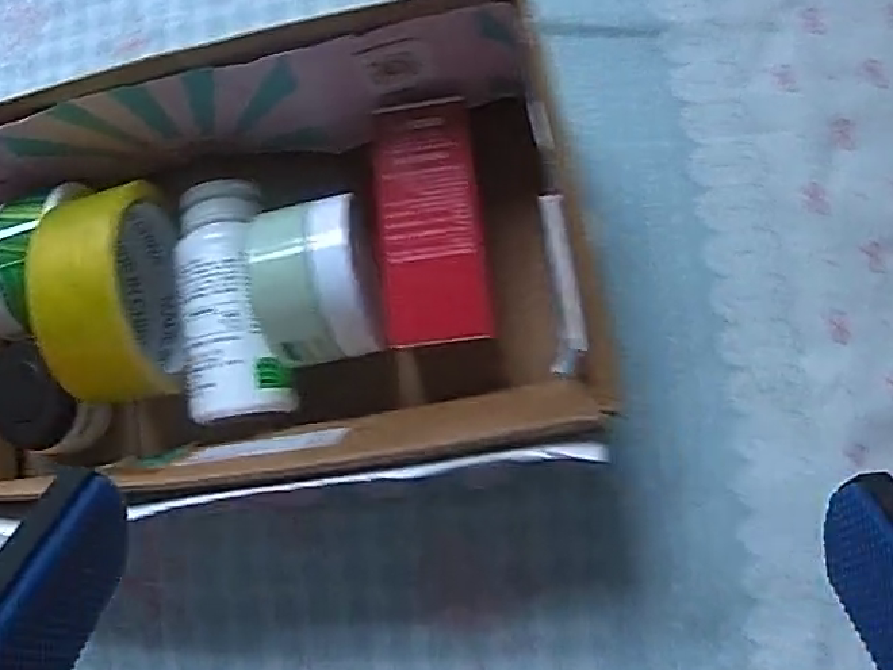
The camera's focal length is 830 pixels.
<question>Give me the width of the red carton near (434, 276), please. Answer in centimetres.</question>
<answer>4.3 centimetres</answer>
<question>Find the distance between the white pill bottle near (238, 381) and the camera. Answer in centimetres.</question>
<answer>33.0 centimetres</answer>
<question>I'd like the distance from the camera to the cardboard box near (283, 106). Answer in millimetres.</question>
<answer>346 millimetres</answer>
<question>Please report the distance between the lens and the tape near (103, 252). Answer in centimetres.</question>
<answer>30.6 centimetres</answer>
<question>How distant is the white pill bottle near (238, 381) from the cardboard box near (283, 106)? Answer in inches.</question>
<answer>4.6 inches</answer>
